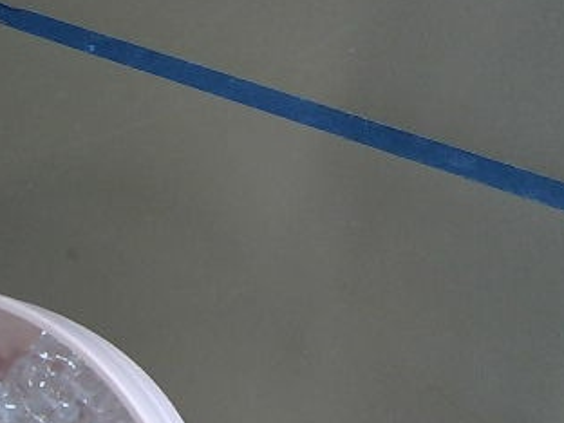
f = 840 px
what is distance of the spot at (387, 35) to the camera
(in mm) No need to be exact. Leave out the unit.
335
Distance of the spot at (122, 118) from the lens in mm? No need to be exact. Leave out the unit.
362
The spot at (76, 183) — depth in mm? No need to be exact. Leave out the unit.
365
